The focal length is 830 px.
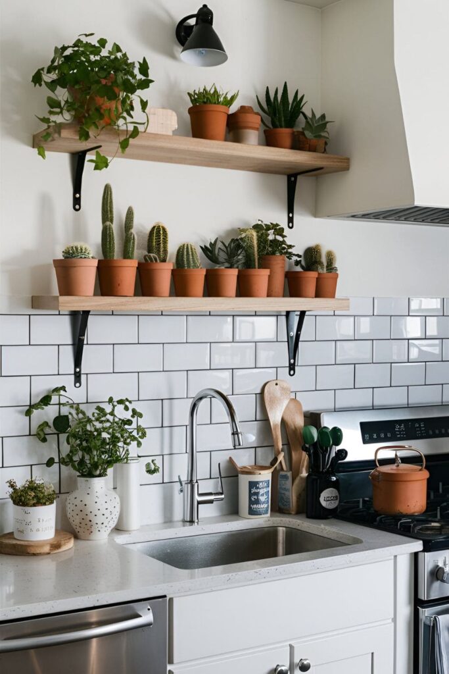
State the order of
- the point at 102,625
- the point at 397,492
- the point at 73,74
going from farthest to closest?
the point at 397,492
the point at 73,74
the point at 102,625

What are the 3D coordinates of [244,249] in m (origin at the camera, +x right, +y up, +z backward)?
(0.06, 0.27, -2.58)

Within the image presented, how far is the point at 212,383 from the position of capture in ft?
8.77

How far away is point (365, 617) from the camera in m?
2.27

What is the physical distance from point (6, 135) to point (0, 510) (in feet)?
3.42

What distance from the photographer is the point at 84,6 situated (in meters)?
2.41

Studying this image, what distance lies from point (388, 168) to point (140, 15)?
88 centimetres

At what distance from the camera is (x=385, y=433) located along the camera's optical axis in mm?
2928

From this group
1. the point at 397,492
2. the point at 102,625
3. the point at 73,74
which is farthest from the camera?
the point at 397,492

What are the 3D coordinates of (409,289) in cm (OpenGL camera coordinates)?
(69, 17, -308)

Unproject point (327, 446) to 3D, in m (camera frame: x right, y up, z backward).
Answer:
(0.33, -0.35, -2.64)

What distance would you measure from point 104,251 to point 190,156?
0.40 meters

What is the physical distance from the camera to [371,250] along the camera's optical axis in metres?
2.99

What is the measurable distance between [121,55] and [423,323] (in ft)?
4.91

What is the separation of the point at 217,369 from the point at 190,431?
25 cm

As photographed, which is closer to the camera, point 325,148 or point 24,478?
point 24,478

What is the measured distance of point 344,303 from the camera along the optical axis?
2.71 m

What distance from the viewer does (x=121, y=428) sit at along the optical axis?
7.86 ft

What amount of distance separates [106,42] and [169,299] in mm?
734

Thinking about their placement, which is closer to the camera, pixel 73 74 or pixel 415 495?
pixel 73 74

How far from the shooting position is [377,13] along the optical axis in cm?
255

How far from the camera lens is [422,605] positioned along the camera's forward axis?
2.34 m

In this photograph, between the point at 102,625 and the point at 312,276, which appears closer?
the point at 102,625
